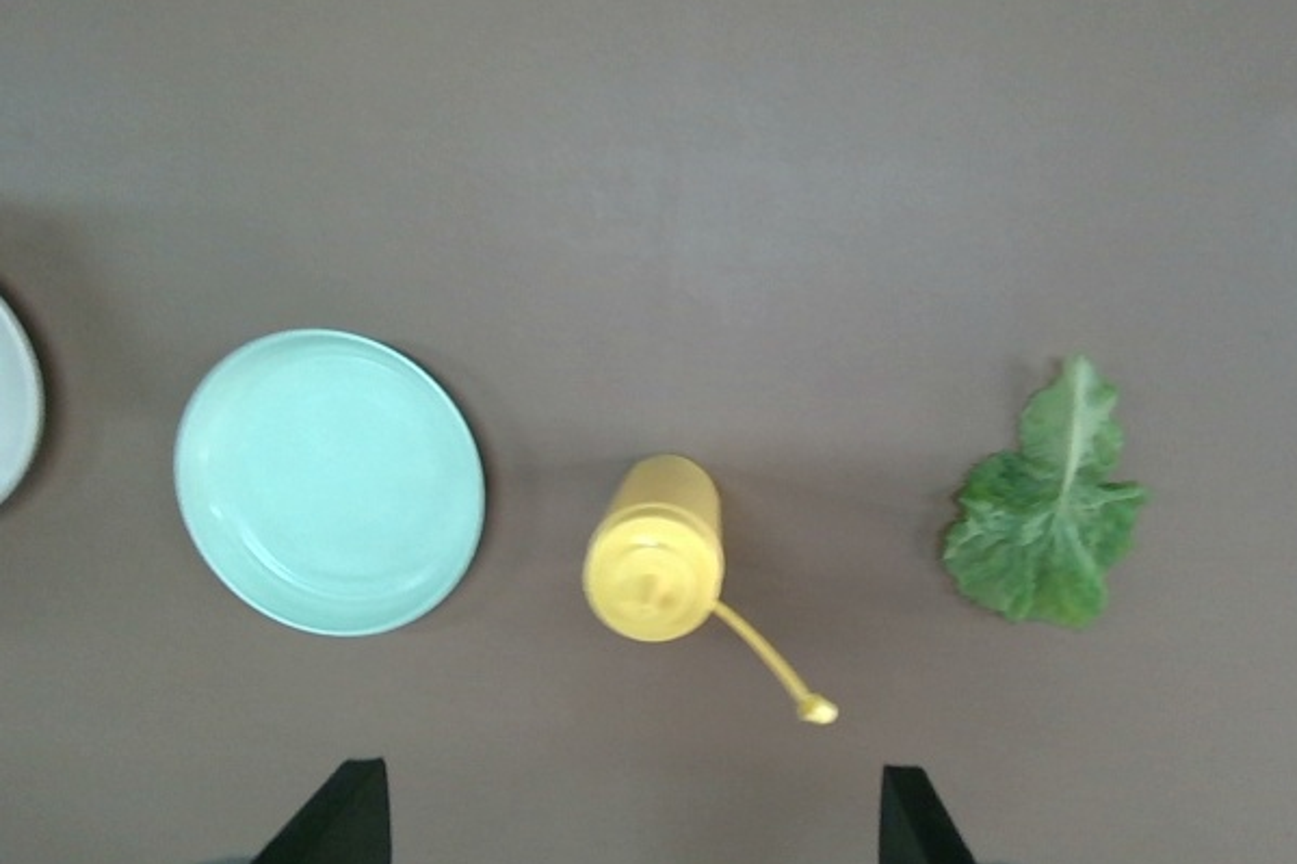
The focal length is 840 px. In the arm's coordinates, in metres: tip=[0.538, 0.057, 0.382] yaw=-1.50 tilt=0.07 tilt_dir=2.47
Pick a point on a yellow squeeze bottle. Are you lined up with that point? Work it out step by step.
Yellow squeeze bottle: pixel (652, 574)
Where the gripper would land: (695, 523)
Offset right in the picture ~ -0.018 m
Offset up in the picture ~ -0.019 m
Picture right, in the arm's axes = (cos(yaw), sin(yaw)) = (cos(-1.50), sin(-1.50)) = (0.071, -0.997)
Picture up, in the arm's axes = (-sin(yaw), cos(yaw)) = (0.997, 0.071)
Move = offset right * picture right + offset up * picture up = -0.018 * (0.071, -0.997) + (-0.019) * (0.997, 0.071) = (-0.020, 0.017) m
Goal = tip + move = (0.538, 0.057) + (-0.020, 0.017) = (0.518, 0.074) m
Distance to move = sqrt((-0.020)**2 + 0.017**2) = 0.026 m
Lined up (within 0.02 m)? 0.026 >= 0.02, so no
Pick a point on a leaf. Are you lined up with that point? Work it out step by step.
Leaf: pixel (1042, 531)
Where the gripper would land: (695, 523)
Offset right in the picture ~ 0.212 m
Offset up in the picture ~ -0.036 m
Picture right, in the arm's axes = (cos(yaw), sin(yaw)) = (cos(-1.50), sin(-1.50)) = (0.071, -0.997)
Picture up, in the arm's axes = (-sin(yaw), cos(yaw)) = (0.997, 0.071)
Move = offset right * picture right + offset up * picture up = 0.212 * (0.071, -0.997) + (-0.036) * (0.997, 0.071) = (-0.021, -0.214) m
Goal = tip + move = (0.538, 0.057) + (-0.021, -0.214) = (0.517, -0.157) m
Distance to move = sqrt((-0.021)**2 + (-0.214)**2) = 0.215 m
Lined up (within 0.02 m)? 0.215 >= 0.02, so no
